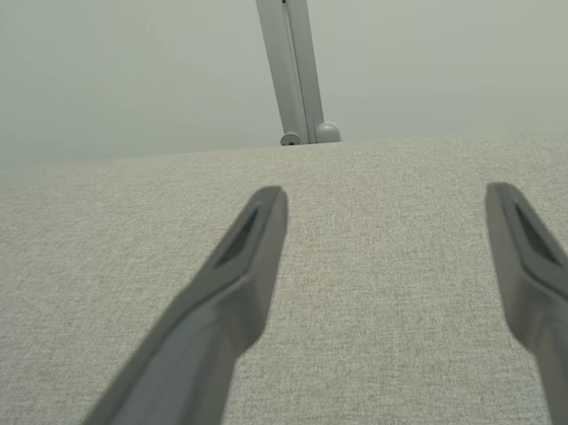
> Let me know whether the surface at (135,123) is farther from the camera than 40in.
Nope
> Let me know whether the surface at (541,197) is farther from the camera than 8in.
Yep
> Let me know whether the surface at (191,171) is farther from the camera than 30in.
Nope
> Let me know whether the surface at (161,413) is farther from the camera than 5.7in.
Nope
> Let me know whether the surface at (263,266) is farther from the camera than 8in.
Nope
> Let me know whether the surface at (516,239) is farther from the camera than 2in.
Yep
